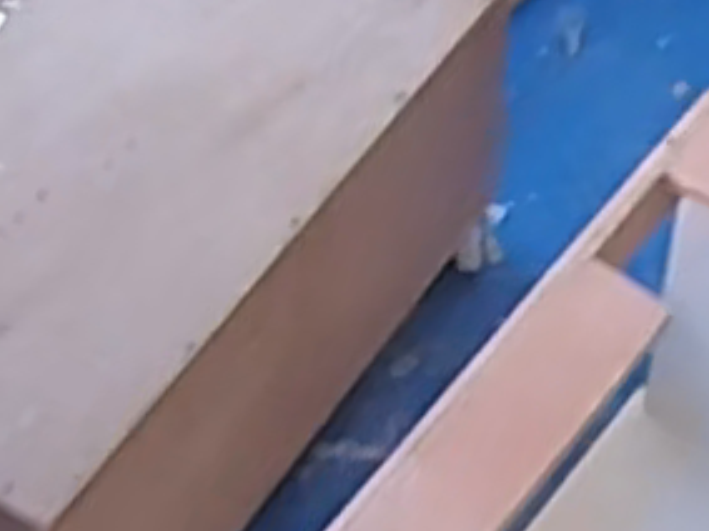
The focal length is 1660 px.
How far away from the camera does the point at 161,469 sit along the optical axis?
141.9 centimetres

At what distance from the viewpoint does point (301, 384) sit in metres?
1.57

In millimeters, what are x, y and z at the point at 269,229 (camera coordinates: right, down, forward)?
(-70, -30, 1361)

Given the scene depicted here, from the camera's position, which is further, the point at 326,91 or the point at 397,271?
the point at 397,271

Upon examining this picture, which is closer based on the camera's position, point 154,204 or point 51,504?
point 51,504

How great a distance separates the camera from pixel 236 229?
1361 mm

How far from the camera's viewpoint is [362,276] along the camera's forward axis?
5.146 feet

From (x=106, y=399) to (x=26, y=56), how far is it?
1.290 feet

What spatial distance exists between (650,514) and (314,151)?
0.47 meters

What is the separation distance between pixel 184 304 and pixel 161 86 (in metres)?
0.27

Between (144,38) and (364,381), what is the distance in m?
0.44

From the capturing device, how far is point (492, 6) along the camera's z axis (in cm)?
156.2

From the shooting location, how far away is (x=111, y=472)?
1333mm

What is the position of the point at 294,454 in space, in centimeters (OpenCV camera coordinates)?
(-5.9, 18.6, 163.5)

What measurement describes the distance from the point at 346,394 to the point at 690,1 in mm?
715

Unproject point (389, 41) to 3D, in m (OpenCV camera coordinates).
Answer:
(0.032, -0.206, 1.512)

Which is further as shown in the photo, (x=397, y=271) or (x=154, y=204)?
(x=397, y=271)

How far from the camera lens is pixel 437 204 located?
1.65 metres

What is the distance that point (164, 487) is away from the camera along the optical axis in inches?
56.62

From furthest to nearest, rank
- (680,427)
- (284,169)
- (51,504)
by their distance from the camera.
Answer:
(680,427), (284,169), (51,504)

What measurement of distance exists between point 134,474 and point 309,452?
0.33 meters

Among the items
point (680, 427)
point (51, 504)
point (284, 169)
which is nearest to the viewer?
point (51, 504)

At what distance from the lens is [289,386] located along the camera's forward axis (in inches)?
61.21
